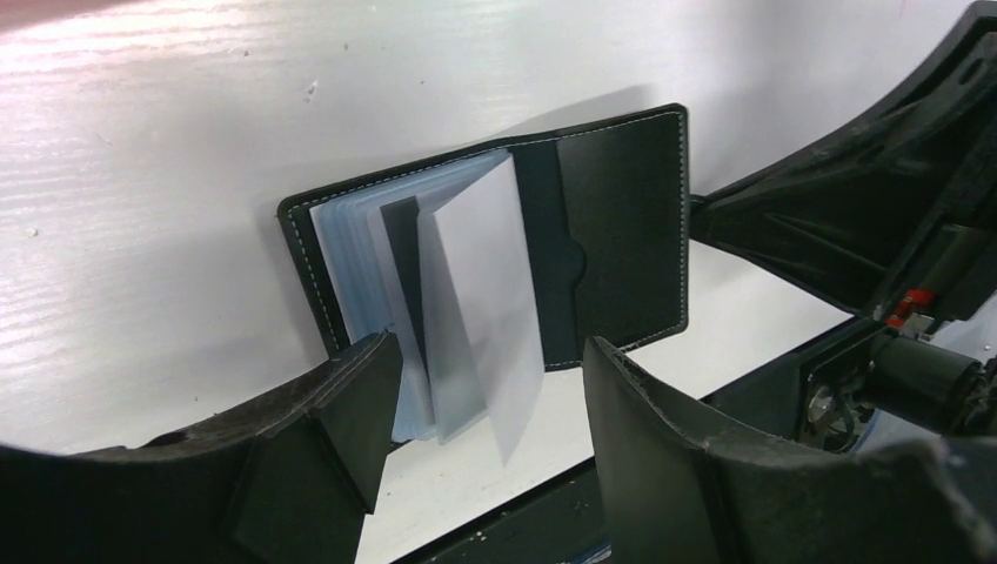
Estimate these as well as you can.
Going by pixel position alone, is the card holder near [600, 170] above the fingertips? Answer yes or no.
yes

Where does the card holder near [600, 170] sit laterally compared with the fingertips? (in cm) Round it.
4 cm right

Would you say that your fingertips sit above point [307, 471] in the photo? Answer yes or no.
yes

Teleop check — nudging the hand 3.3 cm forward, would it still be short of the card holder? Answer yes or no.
yes

